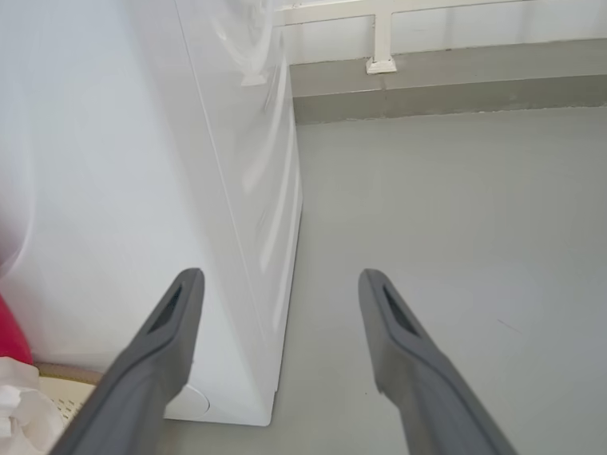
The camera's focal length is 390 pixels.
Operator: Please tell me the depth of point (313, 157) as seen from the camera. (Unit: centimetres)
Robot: about 83.2 centimetres
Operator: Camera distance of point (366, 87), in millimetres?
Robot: about 922 millimetres
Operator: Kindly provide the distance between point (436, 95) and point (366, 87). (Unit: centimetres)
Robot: about 15.5 centimetres
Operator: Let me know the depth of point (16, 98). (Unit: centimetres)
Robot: about 18.3 centimetres
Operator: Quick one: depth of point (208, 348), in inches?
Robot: about 12.1 inches
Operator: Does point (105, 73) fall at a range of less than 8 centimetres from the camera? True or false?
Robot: false
